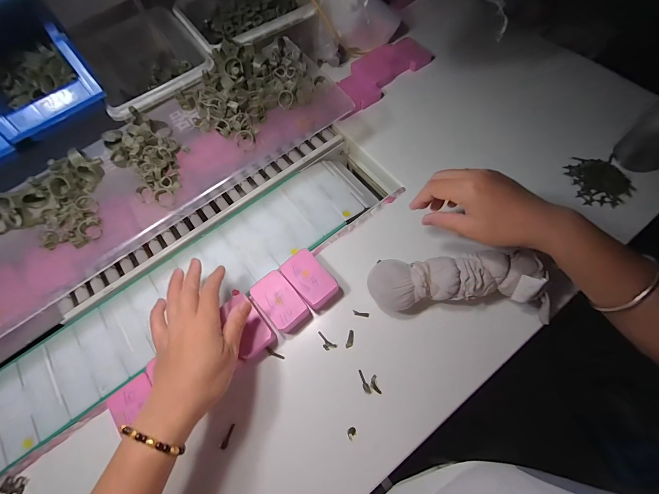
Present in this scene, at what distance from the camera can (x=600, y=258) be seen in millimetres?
287

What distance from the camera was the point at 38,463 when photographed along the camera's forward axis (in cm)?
36.0

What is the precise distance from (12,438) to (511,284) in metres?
0.616

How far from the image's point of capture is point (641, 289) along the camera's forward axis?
280 mm

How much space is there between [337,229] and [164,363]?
266 millimetres

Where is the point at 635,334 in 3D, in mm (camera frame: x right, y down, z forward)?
(302, 87, 307)

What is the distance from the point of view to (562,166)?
1.555 feet

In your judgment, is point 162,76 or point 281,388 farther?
point 162,76

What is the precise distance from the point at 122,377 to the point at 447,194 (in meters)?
0.445

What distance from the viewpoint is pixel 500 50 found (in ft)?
1.998

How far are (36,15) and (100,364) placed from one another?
0.454 meters

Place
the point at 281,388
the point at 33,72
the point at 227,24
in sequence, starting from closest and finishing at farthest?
the point at 281,388 → the point at 33,72 → the point at 227,24

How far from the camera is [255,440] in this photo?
0.360 meters

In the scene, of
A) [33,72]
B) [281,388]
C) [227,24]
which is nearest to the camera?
[281,388]

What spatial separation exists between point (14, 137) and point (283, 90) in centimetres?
32.8

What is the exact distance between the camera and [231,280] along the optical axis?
42.7cm

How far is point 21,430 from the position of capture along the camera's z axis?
36.8 cm

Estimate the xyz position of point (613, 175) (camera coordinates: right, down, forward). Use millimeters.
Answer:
(402, -101, 440)

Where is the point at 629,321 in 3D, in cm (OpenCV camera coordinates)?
(29.4, 7.3, 30.4)

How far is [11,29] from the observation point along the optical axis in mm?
389

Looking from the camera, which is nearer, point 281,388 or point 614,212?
point 281,388

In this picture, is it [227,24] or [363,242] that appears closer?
[363,242]

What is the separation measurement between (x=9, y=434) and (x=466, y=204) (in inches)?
23.02
